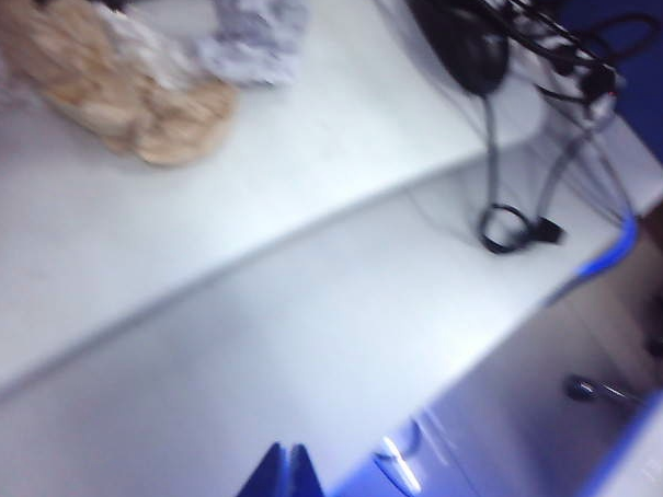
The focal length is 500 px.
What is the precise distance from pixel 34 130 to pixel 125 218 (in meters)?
0.068

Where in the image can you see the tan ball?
[118, 90]

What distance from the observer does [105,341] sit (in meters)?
0.283

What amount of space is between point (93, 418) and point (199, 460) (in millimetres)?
61

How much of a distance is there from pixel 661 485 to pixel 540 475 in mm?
933

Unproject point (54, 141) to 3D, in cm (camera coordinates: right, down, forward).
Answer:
(-15.0, -5.8, 27.2)

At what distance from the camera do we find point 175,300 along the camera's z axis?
306 millimetres

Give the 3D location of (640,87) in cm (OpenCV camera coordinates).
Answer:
(34.1, -17.8, 54.8)

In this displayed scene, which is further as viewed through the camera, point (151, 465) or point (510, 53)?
point (510, 53)

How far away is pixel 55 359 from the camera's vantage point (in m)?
0.240

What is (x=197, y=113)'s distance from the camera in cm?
28.7

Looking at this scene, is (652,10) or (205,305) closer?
(205,305)

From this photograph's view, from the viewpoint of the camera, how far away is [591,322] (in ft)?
4.778

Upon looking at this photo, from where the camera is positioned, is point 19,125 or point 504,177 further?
point 504,177

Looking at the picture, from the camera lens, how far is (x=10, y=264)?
0.240m

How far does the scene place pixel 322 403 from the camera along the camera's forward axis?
0.317 m

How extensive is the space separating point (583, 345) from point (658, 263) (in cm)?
51.4

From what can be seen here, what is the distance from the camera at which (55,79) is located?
23.3 centimetres
